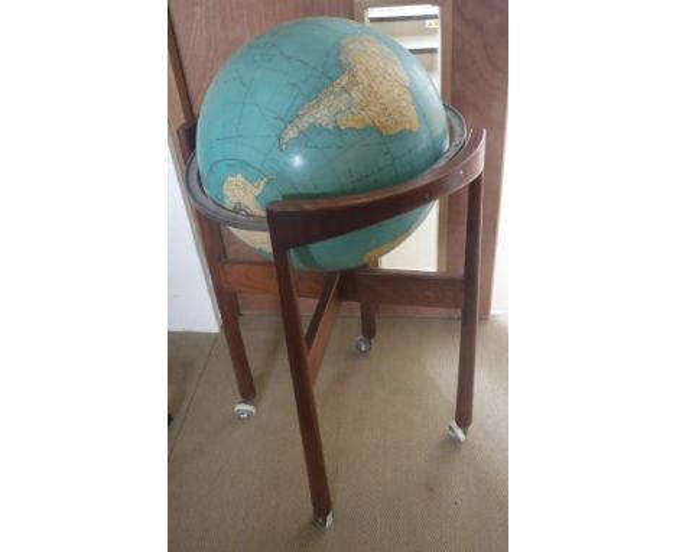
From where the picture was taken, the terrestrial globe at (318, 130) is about 1.38 meters away.
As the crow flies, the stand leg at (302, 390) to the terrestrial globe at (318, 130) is 0.58 meters.
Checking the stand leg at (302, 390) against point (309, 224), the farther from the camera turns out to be the stand leg at (302, 390).
